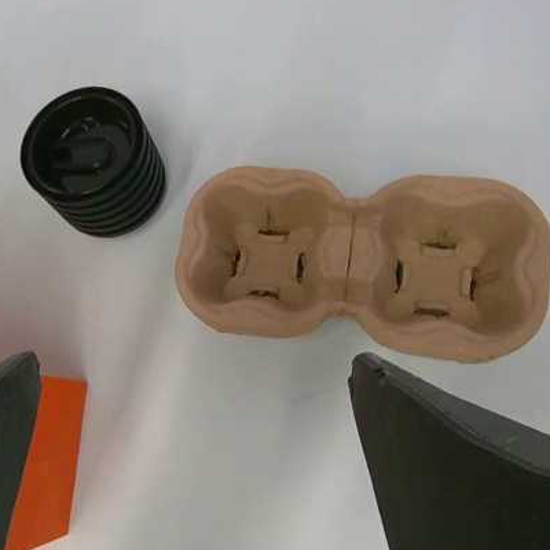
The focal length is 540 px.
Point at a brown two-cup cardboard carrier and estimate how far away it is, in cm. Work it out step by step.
Pixel: (436, 261)
Edges: (183, 233), (548, 279)
Size in the image = sqrt((548 - 183)**2 + (279 - 233)**2) = 368 px
Real size ~ 21.1 cm
Distance = focal length * real size / size in the image = 540 * 21.1 / 368 = 31.0 cm
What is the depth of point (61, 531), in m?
0.376
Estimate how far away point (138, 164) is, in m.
0.359
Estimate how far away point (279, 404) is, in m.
0.370
